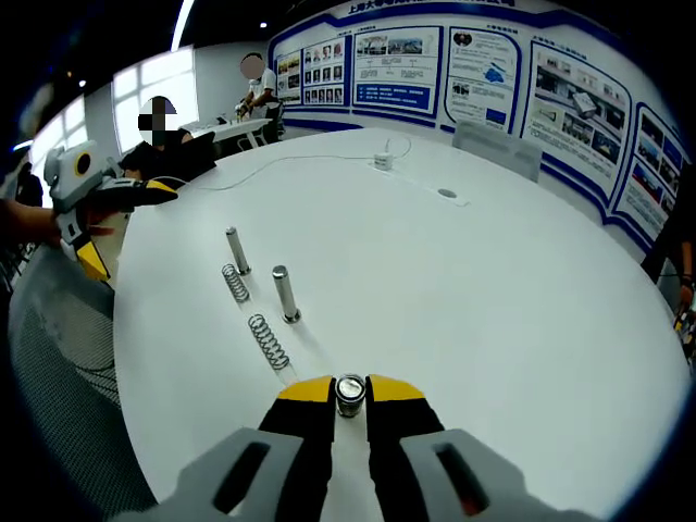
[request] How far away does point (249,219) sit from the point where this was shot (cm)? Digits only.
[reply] 32.7
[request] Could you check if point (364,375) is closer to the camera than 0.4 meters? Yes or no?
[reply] yes
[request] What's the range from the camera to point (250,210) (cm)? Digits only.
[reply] 34.8
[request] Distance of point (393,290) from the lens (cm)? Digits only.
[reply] 22.7
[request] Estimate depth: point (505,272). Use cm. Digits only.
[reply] 25.3
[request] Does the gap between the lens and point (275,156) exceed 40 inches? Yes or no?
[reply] no
